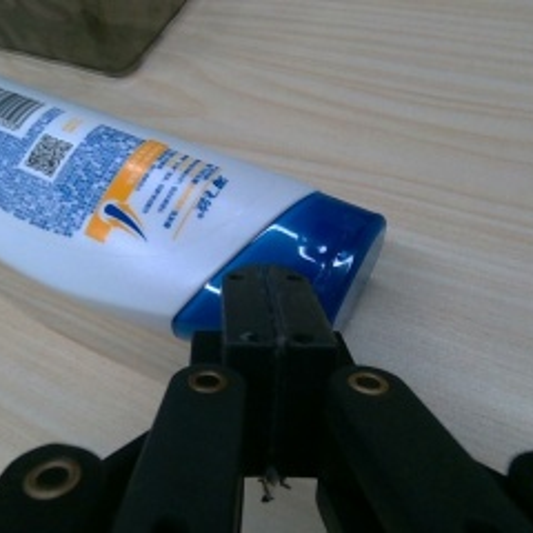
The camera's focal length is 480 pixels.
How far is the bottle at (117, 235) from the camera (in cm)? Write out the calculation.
Real size ≈ 5.5 cm
Edges: (93, 304), (156, 131)
Size in the image = √((156 - 93)² + (304 - 131)²) = 184 px
Depth = focal length × real size / size in the image = 480 × 5.5 / 184 = 14.3 cm
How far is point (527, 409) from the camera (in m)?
0.123
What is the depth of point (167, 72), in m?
0.211
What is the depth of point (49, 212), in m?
0.141
